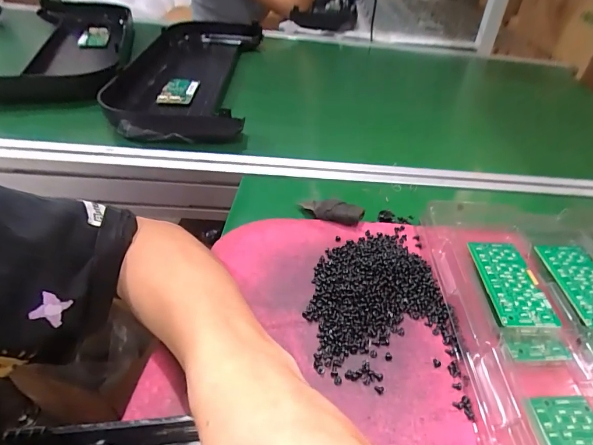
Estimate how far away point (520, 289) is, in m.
0.30
